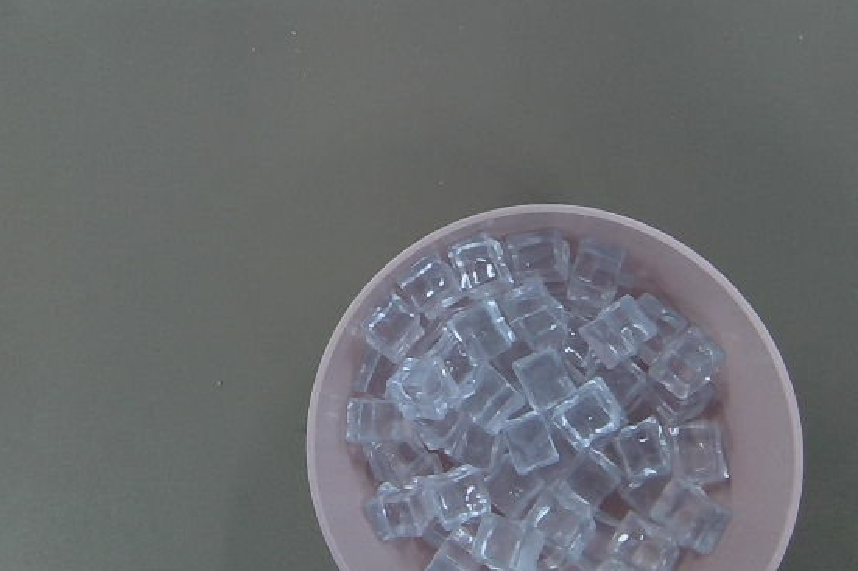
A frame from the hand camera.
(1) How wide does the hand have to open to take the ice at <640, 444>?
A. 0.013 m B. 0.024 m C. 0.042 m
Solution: B
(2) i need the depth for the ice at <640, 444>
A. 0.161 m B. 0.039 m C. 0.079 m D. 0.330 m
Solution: D
